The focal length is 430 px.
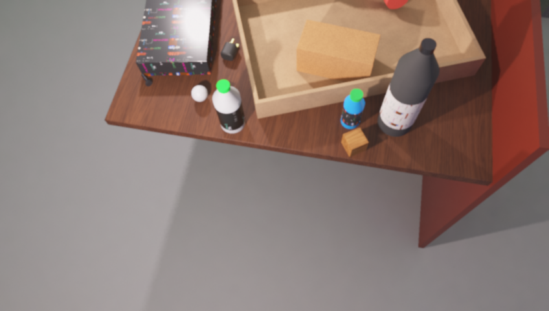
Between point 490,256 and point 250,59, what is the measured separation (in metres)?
1.179

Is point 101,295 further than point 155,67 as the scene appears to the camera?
Yes

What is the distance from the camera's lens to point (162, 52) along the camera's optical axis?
116.3 centimetres

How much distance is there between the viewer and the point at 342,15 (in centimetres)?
126.3

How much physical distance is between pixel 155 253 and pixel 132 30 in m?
1.147

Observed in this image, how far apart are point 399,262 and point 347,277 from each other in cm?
20.8

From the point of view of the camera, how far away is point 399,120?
1023mm

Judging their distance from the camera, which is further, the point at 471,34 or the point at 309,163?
the point at 309,163

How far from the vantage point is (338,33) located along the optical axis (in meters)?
1.114

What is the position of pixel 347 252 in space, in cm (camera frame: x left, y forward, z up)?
(-28.4, 165.7, -37.4)

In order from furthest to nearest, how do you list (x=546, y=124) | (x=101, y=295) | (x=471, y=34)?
1. (x=101, y=295)
2. (x=471, y=34)
3. (x=546, y=124)

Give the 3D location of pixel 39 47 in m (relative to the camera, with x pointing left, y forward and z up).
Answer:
(1.173, 2.137, 0.537)

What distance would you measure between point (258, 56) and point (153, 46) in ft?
0.947

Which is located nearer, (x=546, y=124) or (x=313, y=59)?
(x=546, y=124)

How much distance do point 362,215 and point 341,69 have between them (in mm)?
772

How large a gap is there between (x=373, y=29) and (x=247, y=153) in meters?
0.814

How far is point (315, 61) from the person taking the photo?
1.124m

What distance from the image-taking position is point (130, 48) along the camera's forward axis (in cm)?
211.0

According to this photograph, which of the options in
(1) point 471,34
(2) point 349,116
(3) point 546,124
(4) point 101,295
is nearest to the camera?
(3) point 546,124

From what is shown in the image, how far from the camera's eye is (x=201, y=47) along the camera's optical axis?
116.4cm

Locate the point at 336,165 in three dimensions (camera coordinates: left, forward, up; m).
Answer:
(-0.264, 1.809, -0.042)

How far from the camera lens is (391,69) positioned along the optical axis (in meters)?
1.179

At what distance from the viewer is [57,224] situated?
175.3 centimetres
